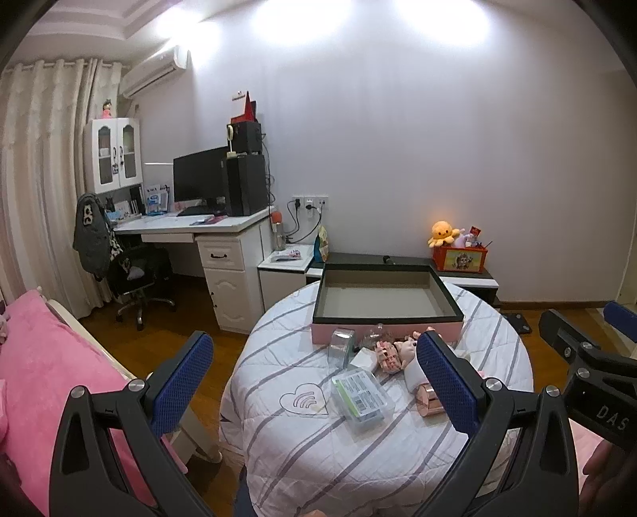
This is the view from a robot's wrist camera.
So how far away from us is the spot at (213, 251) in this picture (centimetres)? 131.1 cm
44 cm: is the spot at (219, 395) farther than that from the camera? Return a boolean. true
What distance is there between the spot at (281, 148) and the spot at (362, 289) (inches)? 51.3 in
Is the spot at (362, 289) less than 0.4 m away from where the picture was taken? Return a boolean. false
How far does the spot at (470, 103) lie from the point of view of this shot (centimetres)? 110.3 cm
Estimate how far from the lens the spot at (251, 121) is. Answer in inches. 51.1 in
